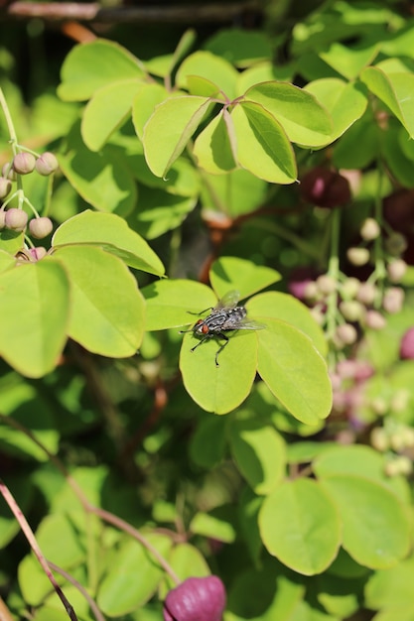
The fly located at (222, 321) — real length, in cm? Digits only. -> 1.3
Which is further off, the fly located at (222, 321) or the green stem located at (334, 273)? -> green stem
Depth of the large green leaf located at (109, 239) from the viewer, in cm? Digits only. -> 20.7
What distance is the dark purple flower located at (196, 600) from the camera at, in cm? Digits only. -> 23.2
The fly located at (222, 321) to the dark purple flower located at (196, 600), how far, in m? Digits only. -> 0.059
